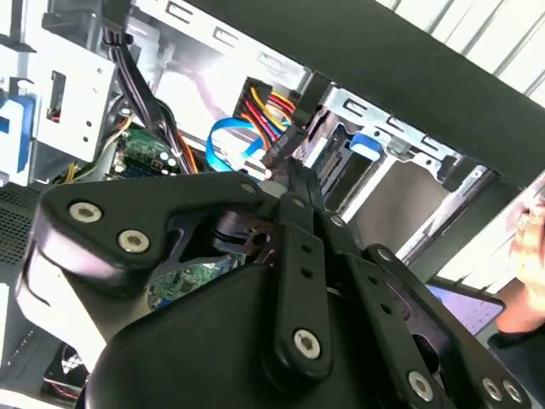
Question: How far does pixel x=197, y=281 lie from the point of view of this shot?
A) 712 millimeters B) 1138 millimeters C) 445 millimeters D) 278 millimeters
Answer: C

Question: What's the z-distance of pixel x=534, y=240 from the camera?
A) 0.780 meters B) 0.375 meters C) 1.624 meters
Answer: B

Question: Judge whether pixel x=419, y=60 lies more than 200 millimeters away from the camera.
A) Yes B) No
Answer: B

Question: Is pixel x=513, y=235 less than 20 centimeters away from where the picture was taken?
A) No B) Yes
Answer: A

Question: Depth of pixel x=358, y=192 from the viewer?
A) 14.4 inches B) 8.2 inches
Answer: B

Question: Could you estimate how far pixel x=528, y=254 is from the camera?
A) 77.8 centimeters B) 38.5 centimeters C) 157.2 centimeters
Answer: B

